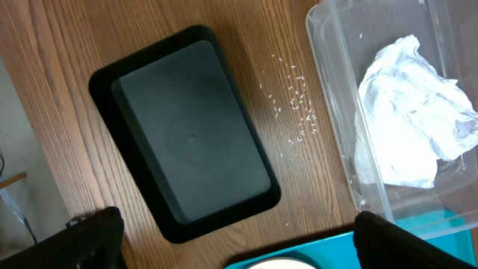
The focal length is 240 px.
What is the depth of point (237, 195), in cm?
38.6
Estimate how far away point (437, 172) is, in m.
0.371
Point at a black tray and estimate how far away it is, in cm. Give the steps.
Position in the image: (166, 98)
Edge pixels: (145, 48), (225, 225)
Span in the image = √((225 − 145)² + (225 − 48)²) = 194 px
True span ≈ 28.6 cm
Depth = focal length × true span / span in the image = 240 × 28.6 / 194 = 35.4 cm
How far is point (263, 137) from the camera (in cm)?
37.3
